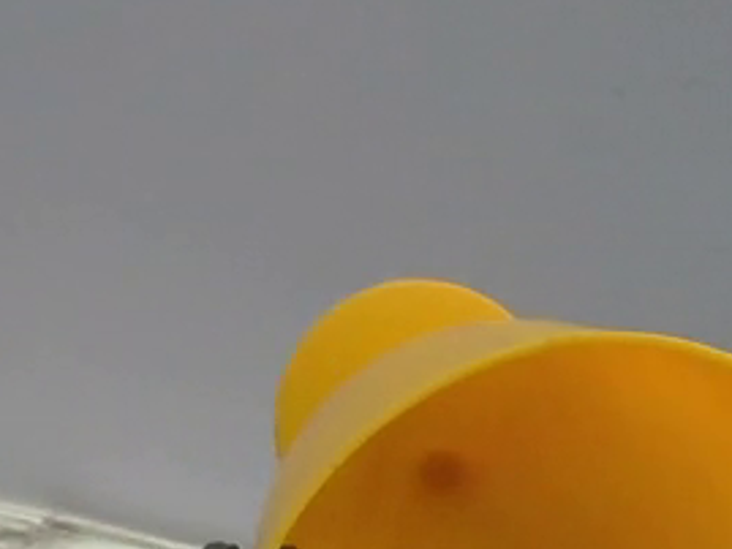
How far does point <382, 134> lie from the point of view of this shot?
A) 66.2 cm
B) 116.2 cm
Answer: A) 66.2 cm
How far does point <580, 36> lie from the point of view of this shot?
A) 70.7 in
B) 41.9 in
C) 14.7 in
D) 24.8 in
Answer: D) 24.8 in
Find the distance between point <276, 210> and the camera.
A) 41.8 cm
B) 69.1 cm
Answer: B) 69.1 cm
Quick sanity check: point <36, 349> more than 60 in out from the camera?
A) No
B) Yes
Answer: A) No
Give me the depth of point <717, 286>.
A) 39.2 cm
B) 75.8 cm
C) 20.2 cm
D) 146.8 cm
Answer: B) 75.8 cm
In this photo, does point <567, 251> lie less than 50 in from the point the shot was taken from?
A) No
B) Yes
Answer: B) Yes
